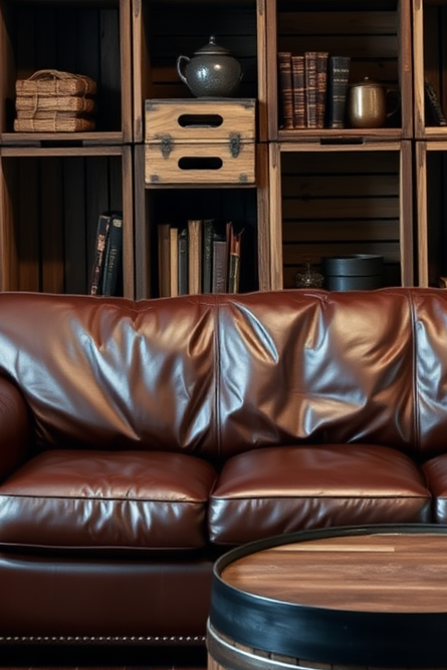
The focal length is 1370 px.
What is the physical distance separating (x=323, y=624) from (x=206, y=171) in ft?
7.56

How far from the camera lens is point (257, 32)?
14.9ft

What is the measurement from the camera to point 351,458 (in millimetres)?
3740

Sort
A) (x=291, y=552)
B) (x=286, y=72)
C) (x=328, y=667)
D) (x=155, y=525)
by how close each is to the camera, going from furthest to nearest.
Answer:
1. (x=286, y=72)
2. (x=155, y=525)
3. (x=291, y=552)
4. (x=328, y=667)

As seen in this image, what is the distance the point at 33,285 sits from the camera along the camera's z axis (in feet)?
16.3

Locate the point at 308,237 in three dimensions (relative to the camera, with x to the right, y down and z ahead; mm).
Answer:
(306, -351, 4893)

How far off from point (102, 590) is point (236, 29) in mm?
2193

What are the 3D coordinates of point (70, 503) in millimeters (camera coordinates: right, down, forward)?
(-380, 418, 3507)

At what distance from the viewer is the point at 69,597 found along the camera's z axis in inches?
139

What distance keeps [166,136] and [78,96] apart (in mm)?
344

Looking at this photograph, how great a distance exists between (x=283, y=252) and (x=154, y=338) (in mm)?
983

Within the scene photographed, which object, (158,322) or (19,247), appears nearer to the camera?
(158,322)

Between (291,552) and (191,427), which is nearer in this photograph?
(291,552)

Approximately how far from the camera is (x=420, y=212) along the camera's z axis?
14.7ft

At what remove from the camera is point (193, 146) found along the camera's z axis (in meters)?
4.46

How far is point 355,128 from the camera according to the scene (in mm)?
4539

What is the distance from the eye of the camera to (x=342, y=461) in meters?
3.70

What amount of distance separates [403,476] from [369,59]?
1.84m

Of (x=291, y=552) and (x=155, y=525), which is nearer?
(x=291, y=552)

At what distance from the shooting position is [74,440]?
4.02m

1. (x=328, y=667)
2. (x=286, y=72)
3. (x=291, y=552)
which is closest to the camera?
(x=328, y=667)

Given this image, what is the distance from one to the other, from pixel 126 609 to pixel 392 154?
2.08m

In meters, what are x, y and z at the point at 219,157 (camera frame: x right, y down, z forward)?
(-0.01, -0.58, 4.47)
